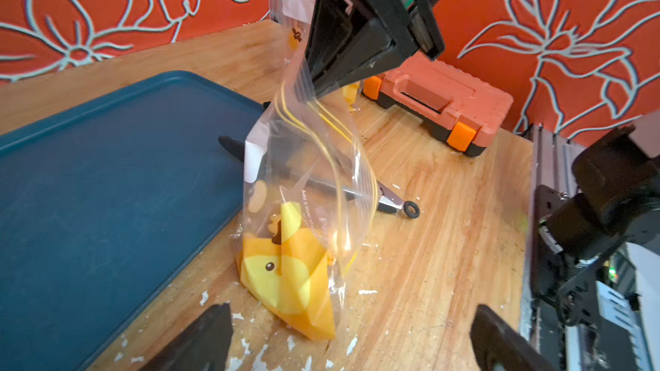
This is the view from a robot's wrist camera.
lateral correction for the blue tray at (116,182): left
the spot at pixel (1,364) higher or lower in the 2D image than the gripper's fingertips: lower
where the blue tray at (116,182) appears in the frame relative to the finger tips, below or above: above
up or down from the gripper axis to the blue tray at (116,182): down
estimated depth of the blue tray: 277mm
